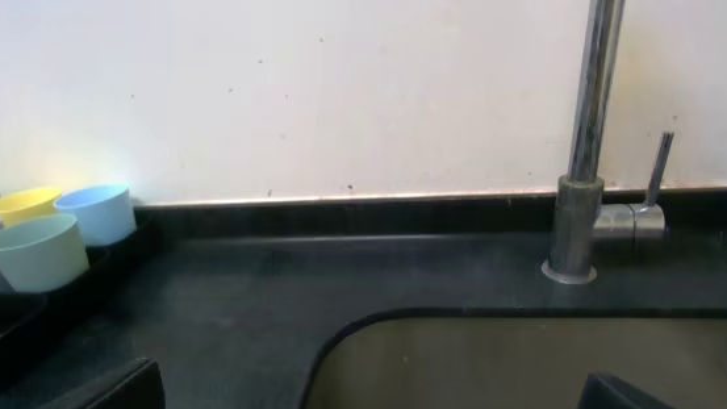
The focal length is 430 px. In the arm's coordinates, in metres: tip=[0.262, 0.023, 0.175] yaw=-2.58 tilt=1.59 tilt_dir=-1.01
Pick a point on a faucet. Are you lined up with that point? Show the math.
Faucet: at (589, 221)
Going straight down, the gripper lands: below the image
Offset right in the image ~ 0.170 m
Offset up in the image ~ 0.265 m
Image right, in the arm's axes = (cos(yaw), sin(yaw)) = (cos(-2.58), sin(-2.58)) = (-0.846, -0.533)
Image up, in the arm's axes = (-sin(yaw), cos(yaw)) = (0.533, -0.846)
Move = offset right * image right + offset up * image up = 0.170 * (-0.846, -0.533) + 0.265 * (0.533, -0.846) = (-0.003, -0.315) m
Goal = tip + move = (0.262, 0.023) + (-0.003, -0.315) = (0.259, -0.292) m
Length of the move = sqrt((-0.003)**2 + (-0.315)**2) = 0.315 m
Lined up (within 0.02 m)? 0.315 >= 0.02, so no
